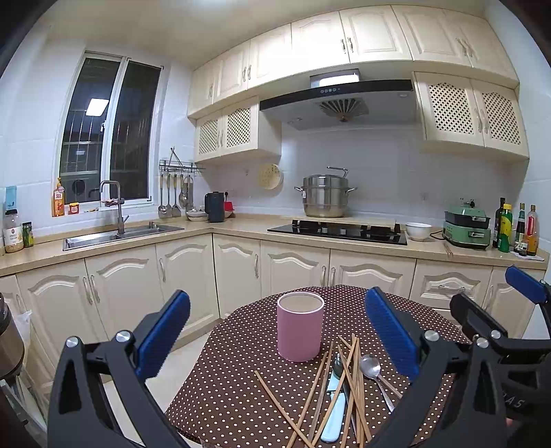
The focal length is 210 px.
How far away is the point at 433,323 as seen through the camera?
14.27 inches

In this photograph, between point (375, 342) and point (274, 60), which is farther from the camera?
point (274, 60)

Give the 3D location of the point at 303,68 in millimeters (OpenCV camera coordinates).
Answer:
(150, -936, 956)

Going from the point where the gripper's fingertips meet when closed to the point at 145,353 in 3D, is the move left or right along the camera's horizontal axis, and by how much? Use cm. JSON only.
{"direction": "left", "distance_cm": 4.9}

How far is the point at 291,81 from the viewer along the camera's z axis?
1.072 m

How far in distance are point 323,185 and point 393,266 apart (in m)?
0.551

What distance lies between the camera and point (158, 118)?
1345 millimetres

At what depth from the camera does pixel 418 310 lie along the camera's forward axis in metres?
0.429

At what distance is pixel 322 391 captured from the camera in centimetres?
23.5

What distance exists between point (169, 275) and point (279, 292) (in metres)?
0.606

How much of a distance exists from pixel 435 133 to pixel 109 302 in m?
1.778

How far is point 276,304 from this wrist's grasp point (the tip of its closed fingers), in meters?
0.420

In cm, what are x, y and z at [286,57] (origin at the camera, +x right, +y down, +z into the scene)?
(5.8, -107.6, 99.3)

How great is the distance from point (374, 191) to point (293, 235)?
2.152ft

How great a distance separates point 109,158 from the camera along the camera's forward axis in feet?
3.584

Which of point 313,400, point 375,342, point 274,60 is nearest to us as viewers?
point 313,400

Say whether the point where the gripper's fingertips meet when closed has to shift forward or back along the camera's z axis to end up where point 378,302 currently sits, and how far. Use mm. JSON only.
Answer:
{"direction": "back", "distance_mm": 37}

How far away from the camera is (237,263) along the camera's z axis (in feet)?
3.964

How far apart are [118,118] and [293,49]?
1.327 metres

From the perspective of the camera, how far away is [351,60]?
31.68 inches

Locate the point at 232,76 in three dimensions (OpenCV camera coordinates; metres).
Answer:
(-0.331, -1.132, 1.231)

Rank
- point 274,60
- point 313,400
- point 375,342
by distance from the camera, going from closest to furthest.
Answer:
point 313,400
point 375,342
point 274,60

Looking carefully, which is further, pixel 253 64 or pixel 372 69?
pixel 253 64

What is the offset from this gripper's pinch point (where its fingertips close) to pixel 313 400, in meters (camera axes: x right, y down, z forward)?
(0.051, 0.202, 0.093)

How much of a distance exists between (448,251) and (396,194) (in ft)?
1.975

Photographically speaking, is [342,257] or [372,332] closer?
[372,332]

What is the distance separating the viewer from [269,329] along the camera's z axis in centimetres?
40.9
